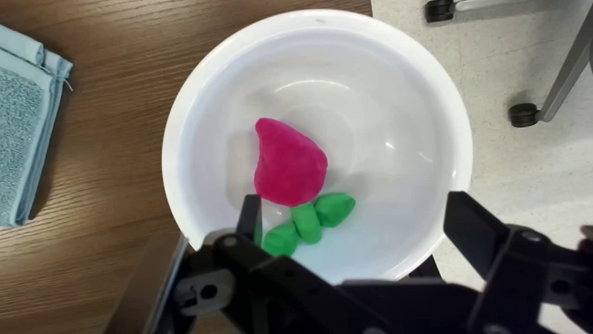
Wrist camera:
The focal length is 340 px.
Q: I want to know how far point (x=476, y=15) is from point (x=317, y=156). Use cm. Answer in JSON.
A: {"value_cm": 94.1}
Q: Please tell me whether point (x=74, y=221) or point (x=178, y=52) is farther from the camera. Answer in JSON.
A: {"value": "point (x=74, y=221)"}
Q: Is point (x=476, y=15) in front of point (x=317, y=156), as seen from the camera? Answer in JSON.
A: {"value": false}
